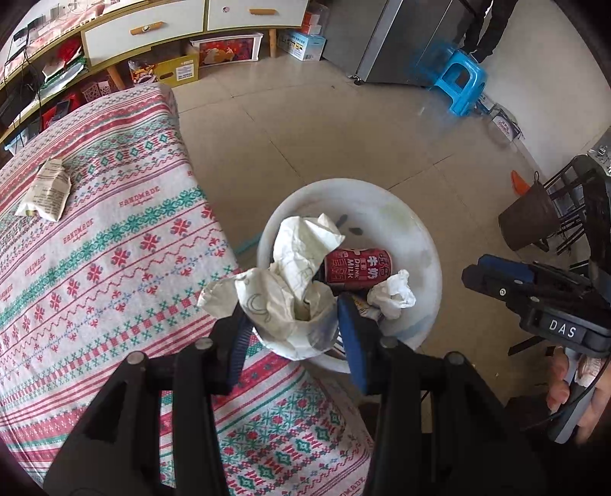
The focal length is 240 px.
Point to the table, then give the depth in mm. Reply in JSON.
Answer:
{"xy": [96, 248], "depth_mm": 141}

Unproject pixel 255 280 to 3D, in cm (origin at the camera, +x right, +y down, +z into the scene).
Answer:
(-1.7, 1.7, 10.1)

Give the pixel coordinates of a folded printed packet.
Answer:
(44, 191)

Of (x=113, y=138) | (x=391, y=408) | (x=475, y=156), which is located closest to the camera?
(x=391, y=408)

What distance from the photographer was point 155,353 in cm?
12.4

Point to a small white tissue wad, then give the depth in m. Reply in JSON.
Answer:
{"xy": [393, 294], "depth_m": 0.203}

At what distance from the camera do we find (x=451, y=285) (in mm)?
588

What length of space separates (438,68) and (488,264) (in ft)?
5.588

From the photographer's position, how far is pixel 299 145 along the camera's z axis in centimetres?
67.2

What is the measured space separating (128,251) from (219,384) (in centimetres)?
14.2

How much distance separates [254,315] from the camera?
0.319 ft

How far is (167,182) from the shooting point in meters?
0.185

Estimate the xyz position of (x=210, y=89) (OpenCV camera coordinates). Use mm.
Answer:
(-326, -579, 727)

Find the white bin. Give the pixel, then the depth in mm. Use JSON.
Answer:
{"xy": [428, 244], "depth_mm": 222}

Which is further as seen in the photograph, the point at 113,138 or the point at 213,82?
the point at 213,82

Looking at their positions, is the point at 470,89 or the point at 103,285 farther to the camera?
the point at 470,89

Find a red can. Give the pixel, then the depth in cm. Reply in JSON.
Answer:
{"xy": [357, 269], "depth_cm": 25.7}

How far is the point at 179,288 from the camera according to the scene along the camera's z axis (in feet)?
0.494

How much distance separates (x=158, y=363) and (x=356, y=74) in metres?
1.279

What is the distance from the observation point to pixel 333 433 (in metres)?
0.128

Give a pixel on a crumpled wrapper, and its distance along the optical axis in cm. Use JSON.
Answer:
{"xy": [290, 290], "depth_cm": 10.7}

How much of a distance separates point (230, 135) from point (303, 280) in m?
0.657

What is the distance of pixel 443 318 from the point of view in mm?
537
